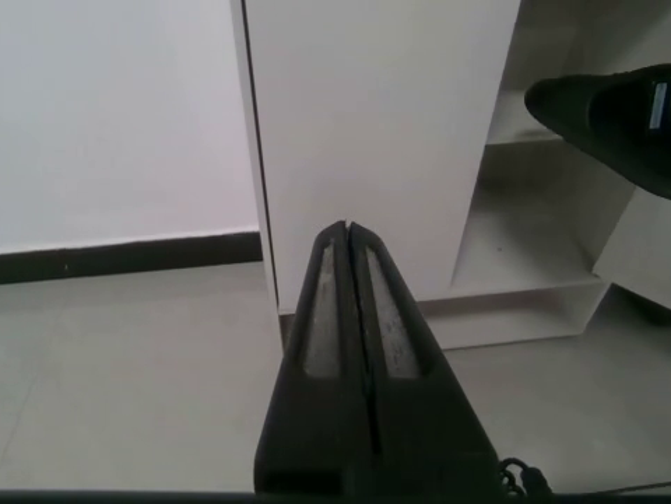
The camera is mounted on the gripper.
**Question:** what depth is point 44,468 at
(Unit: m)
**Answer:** 0.534 metres.

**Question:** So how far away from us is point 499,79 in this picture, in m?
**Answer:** 0.413 metres.

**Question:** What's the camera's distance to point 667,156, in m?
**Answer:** 0.326 metres.

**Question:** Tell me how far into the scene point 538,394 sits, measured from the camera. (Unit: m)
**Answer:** 0.637 metres.

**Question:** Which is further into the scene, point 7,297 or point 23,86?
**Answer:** Point 7,297.

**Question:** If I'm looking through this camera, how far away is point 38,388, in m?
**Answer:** 0.606 metres.

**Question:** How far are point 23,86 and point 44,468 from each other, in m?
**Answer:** 0.488 metres.

